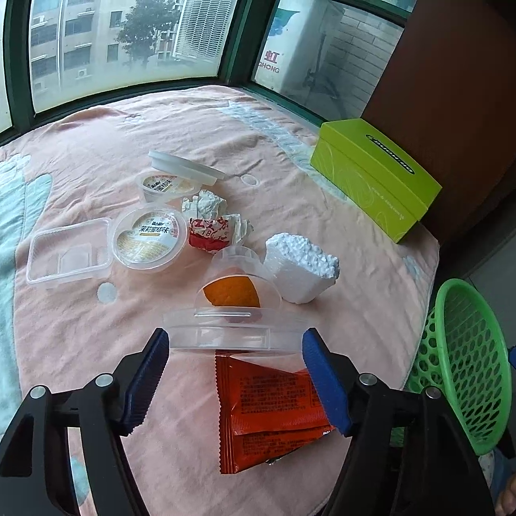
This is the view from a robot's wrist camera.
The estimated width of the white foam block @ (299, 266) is 5 centimeters.
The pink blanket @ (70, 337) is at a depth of 16 centimeters.
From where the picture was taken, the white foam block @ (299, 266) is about 18 centimeters away.
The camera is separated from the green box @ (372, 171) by 30 centimeters.
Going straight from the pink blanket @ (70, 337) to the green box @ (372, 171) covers 42 centimeters.
